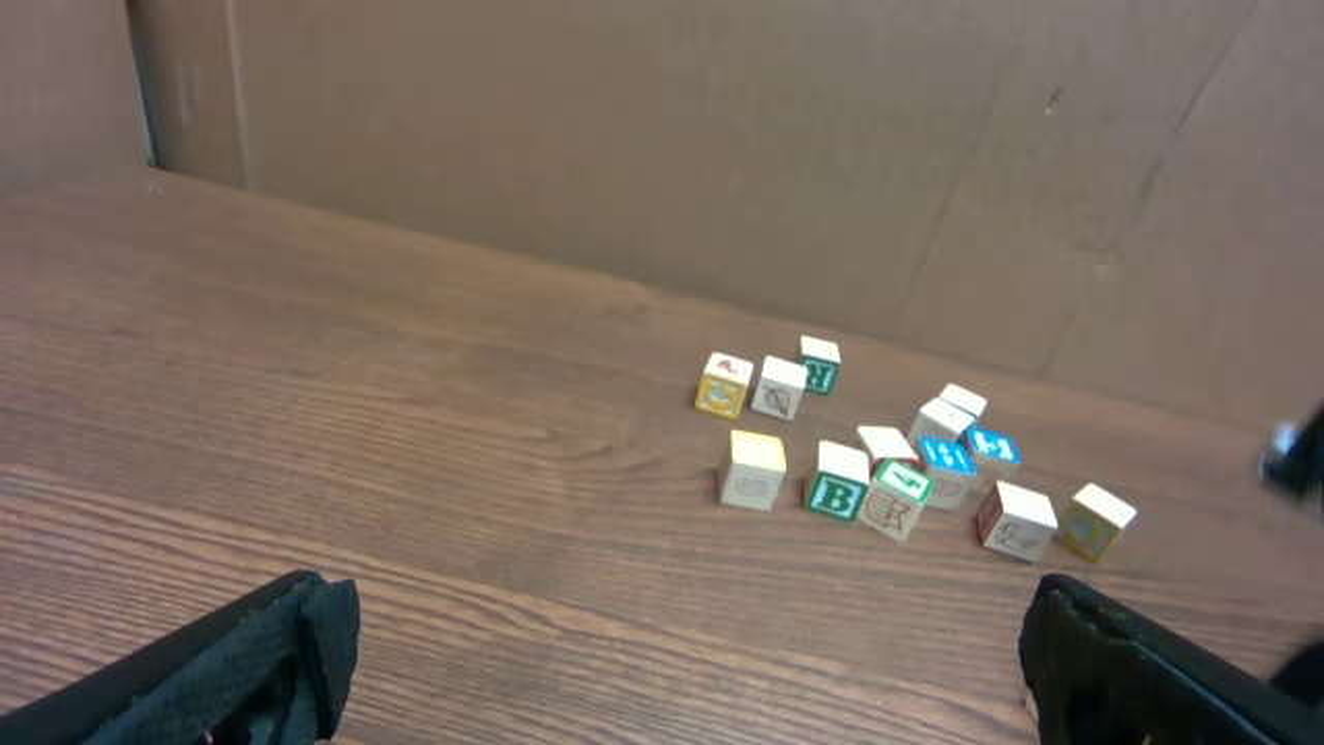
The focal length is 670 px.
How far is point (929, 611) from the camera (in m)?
0.34
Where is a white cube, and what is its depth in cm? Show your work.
Position in the image: (783, 375)
Opposite edges: (771, 415), (788, 362)
Size in pixels = sqrt((788 - 771)^2 + (415 - 362)^2) = 56 px
True size ≈ 3.9 cm
Depth = focal length * true size / size in pixels = 670 * 3.9 / 56 = 46.7 cm
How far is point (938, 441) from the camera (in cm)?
42.7
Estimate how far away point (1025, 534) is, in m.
0.38
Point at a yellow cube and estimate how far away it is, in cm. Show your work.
Position in the image: (1097, 516)
Opposite edges: (1072, 546), (1113, 494)
Size in pixels = sqrt((1113 - 1072)^2 + (546 - 494)^2) = 66 px
True size ≈ 4.0 cm
Depth = focal length * true size / size in pixels = 670 * 4.0 / 66 = 40.6 cm
